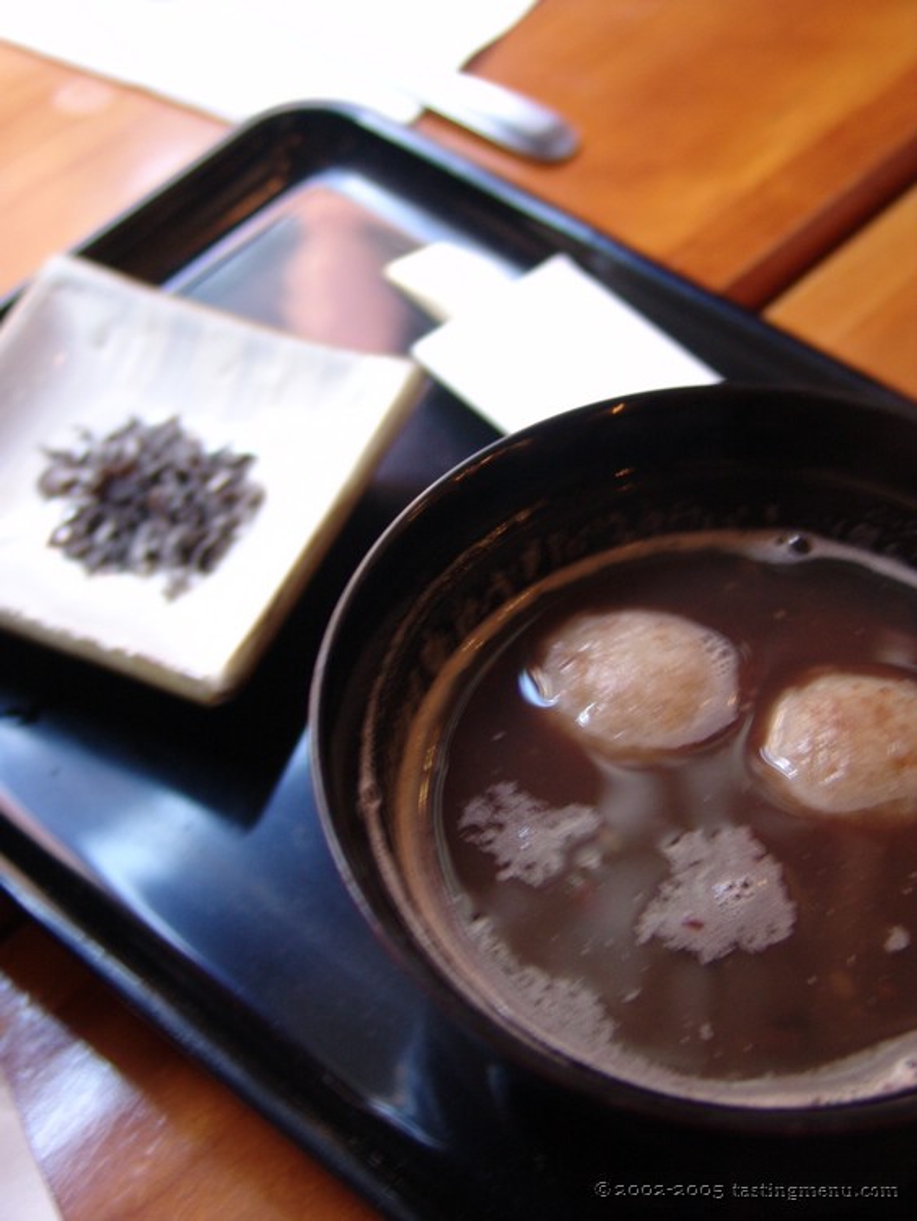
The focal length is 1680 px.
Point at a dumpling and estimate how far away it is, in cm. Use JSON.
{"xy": [639, 681], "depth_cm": 24.9}
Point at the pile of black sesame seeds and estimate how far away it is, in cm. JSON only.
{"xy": [150, 502], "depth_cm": 30.7}
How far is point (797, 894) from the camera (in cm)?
23.0
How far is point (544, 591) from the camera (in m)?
0.260
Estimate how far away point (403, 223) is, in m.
0.348
